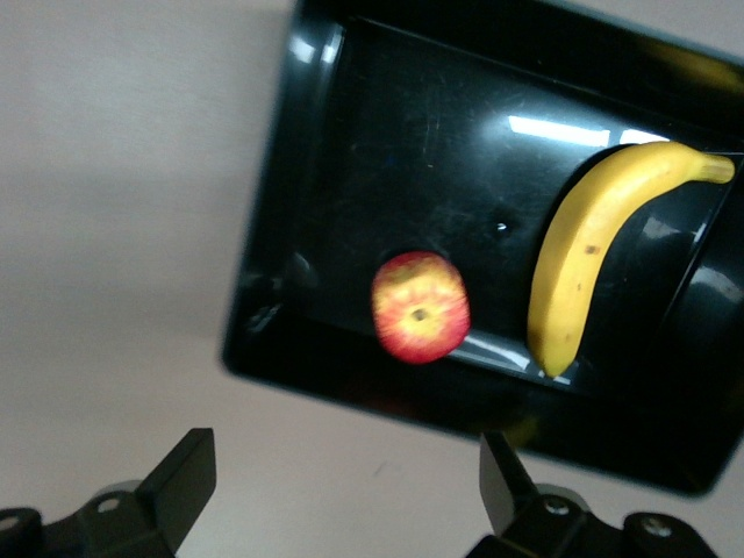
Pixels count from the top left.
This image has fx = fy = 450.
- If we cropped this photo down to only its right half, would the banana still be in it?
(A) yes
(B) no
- A
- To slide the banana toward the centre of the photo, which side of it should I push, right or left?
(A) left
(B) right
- B
